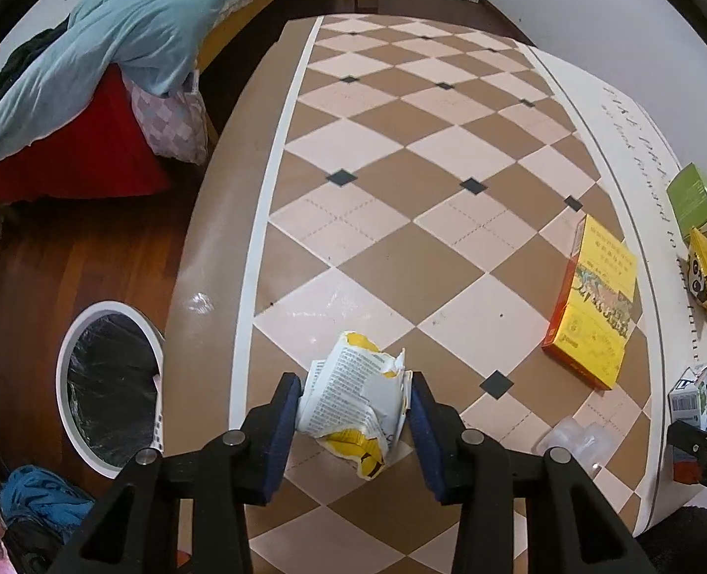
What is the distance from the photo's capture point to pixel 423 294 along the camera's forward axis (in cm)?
15.1

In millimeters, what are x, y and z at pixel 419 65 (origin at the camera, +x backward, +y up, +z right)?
(-229, 214, 63)

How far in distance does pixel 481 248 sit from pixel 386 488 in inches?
5.35

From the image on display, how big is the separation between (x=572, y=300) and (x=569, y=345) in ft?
0.085

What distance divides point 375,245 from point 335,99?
13.7cm

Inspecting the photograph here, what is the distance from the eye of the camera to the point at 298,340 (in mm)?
144

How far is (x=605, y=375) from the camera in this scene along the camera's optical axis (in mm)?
120

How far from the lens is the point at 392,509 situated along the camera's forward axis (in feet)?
0.373

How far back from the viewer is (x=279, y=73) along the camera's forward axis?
0.225m

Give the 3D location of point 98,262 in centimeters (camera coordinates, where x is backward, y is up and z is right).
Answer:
(-65.9, 8.3, -75.6)

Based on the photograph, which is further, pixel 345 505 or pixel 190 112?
pixel 190 112

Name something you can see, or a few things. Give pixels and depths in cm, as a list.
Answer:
- checkered table (398, 188): 17.4 cm
- white-rimmed trash bin (117, 306): 31.8 cm

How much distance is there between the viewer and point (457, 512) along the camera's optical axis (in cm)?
11.2

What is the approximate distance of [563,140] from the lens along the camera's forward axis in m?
0.197

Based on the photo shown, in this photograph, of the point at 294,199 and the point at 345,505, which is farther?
the point at 294,199

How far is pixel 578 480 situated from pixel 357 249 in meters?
0.141

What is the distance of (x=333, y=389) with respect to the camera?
0.106 meters

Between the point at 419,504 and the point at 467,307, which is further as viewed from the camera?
the point at 467,307
